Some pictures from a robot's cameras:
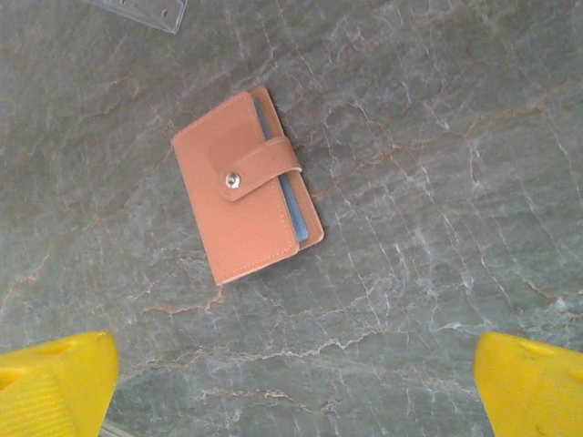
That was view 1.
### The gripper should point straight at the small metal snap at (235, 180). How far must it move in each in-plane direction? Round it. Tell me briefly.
Move the gripper 4 cm to the left and 0 cm up.

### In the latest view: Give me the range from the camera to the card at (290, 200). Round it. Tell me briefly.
Roughly 21 cm from the viewpoint.

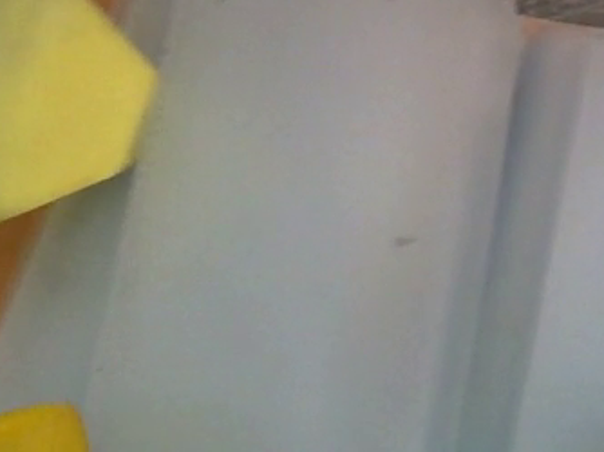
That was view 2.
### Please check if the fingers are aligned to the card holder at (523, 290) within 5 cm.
Yes

